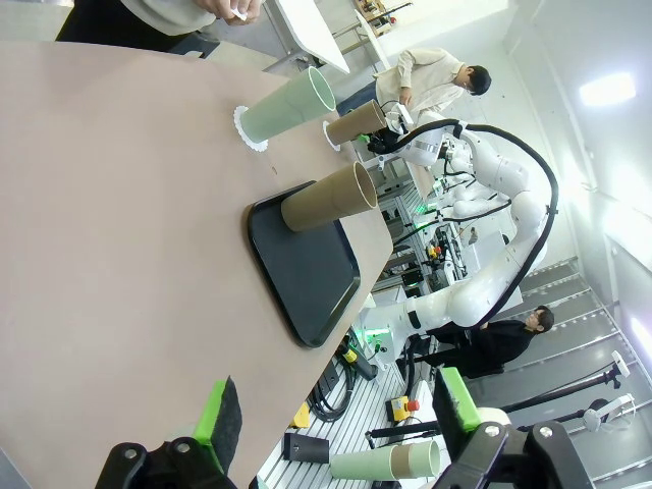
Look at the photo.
Give me the range from the camera to point (25,405).
Approx. 20.8 cm.

Looking at this photo, what's the depth of point (421,233)?
Approx. 250.7 cm.

Judging from the image, how far is point (194,348) from point (253,470)?
Approx. 17.6 cm.

Which has more distance from the camera: point (253,470) or point (594,118)?
Point (594,118).

distance camera point (235,83)
Approx. 66.3 cm.

